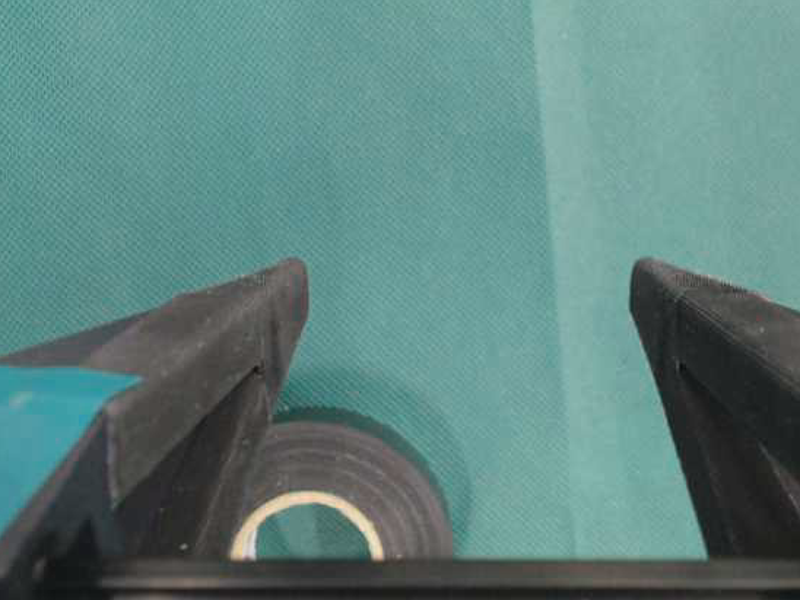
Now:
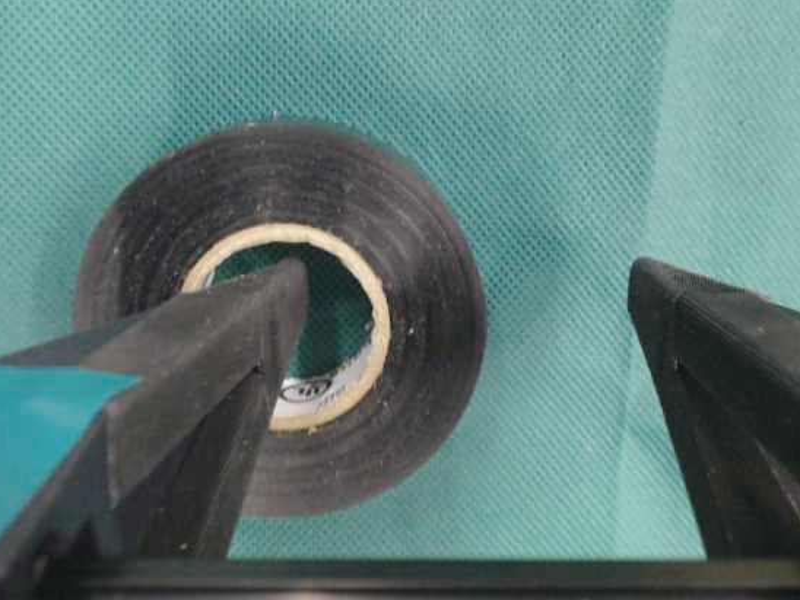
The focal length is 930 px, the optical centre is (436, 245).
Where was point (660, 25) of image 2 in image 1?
[550, 294]
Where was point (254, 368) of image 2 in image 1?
on the gripper
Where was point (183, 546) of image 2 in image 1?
on the gripper
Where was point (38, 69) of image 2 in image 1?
hidden
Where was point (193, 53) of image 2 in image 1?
hidden
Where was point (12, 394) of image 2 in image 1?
on the gripper
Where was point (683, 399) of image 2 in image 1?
on the gripper
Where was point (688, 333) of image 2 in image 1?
on the gripper
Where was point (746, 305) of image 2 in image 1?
on the gripper
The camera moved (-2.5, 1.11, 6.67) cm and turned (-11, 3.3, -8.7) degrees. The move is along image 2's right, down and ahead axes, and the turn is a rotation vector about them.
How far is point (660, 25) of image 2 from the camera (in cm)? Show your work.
Same point in image 1: (550, 294)
Lens distortion: small
Corrected for the turn = (550, 294) rotated by (11, -3.3, 8.7) degrees = (501, 128)
Disparity in x = 501 − 660 = -159 px
Pixels from centre = 501 − 436 = 65 px
Depth = (focal length × move right − pixels from centre × move ahead) ÷ disparity = (930 × (-2.5) − 65 × 6.67) ÷ (-159) = (-2325 − 433.55) ÷ (-159) = -2758.55 ÷ (-159) = 17.3 cm
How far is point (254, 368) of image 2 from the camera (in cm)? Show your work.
Same point in image 1: it moves with the camera, so can't triangulate
Estimated depth ≈ 14.3 cm
